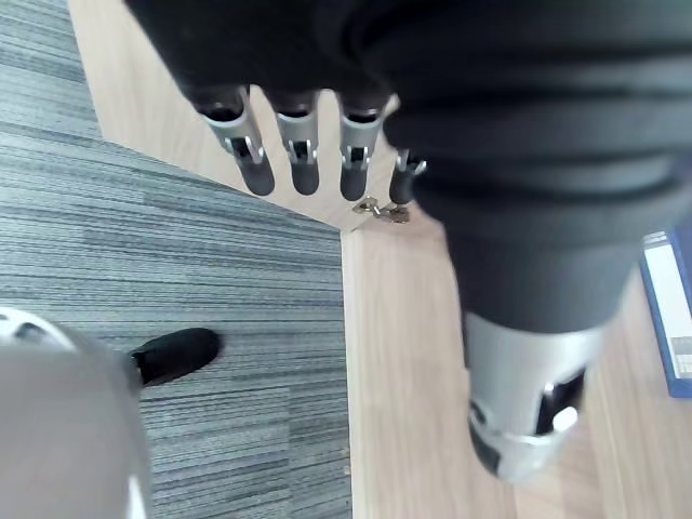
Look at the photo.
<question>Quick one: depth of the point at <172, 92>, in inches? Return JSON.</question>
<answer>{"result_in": 14.6}</answer>
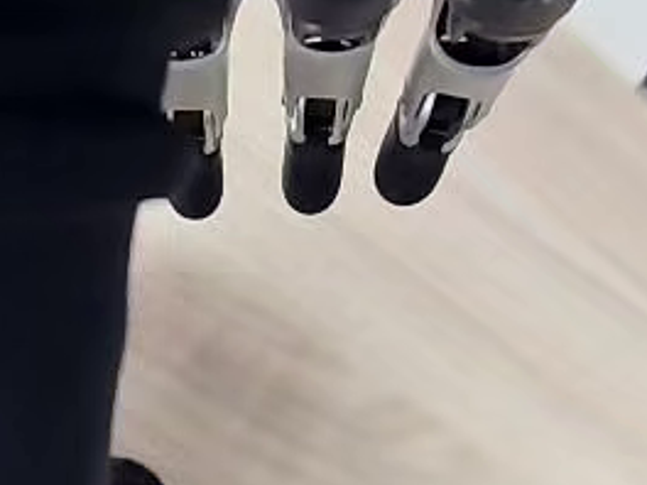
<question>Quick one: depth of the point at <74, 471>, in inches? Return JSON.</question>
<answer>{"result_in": 2.5}</answer>
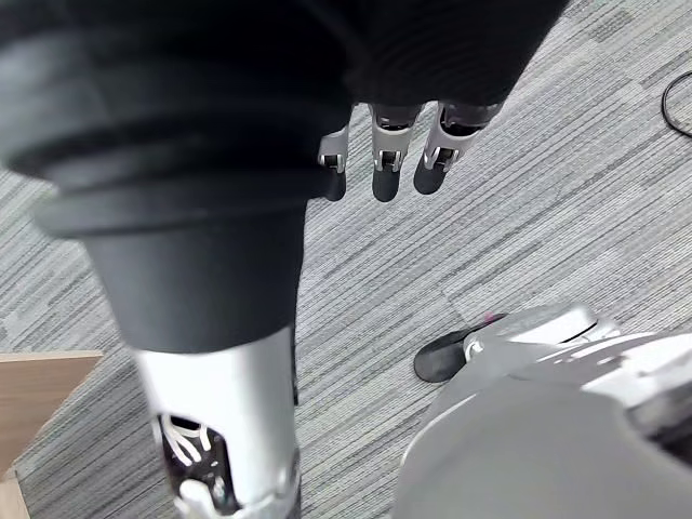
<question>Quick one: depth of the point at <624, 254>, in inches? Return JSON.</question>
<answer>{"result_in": 21.4}</answer>
